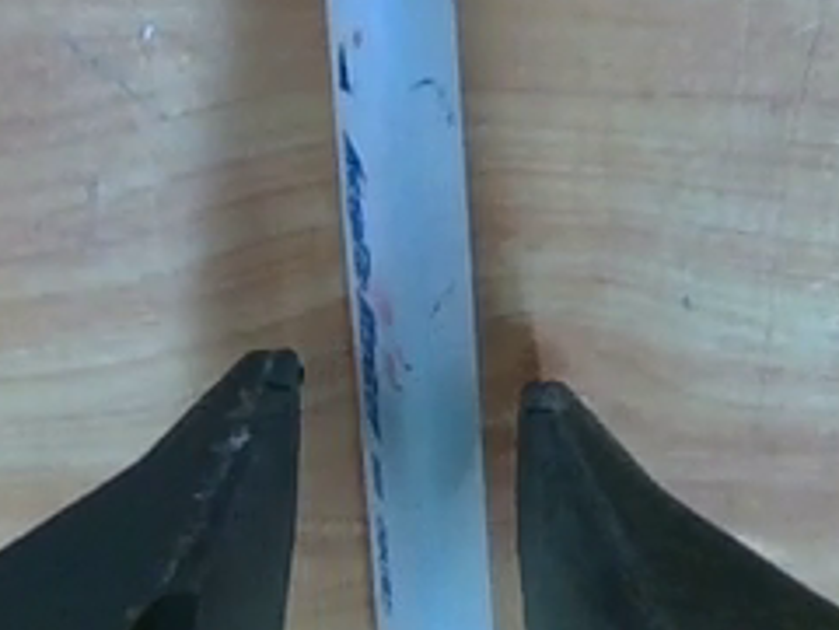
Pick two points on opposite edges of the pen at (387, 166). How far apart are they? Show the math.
Actual size ≈ 1.3 cm
Opposite edges: (341, 169), (466, 161)
Size in pixels = √((466 - 341)² + (169 - 161)²) = 125 px
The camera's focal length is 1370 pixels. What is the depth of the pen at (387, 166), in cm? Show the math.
Distance from the camera = focal length × actual size / size in pixels = 1370 × 1.3 / 125 = 14.2 cm
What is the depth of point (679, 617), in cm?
8.1
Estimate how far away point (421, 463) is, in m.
0.146
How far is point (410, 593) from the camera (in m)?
0.151
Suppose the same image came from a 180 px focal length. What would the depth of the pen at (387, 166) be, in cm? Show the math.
Distance from the camera = focal length × actual size / size in pixels = 180 × 1.3 / 125 = 1.9 cm
